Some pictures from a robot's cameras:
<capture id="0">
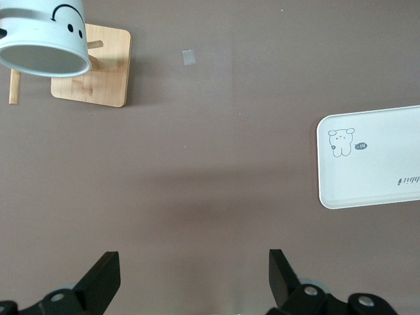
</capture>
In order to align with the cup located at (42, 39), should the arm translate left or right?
left

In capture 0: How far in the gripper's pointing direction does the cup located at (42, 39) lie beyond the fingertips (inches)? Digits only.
4.5

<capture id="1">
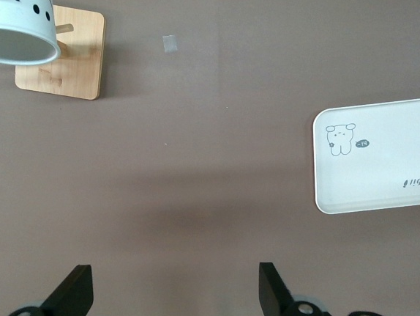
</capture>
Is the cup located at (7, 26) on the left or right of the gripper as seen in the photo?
left

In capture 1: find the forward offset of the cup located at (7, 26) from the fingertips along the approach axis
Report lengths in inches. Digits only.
4.4

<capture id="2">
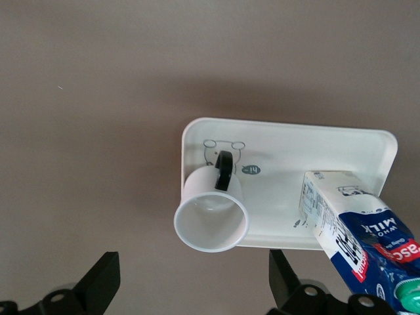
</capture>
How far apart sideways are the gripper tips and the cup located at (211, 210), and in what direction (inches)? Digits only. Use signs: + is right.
0.3

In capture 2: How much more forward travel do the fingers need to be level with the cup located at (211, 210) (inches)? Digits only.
9.6

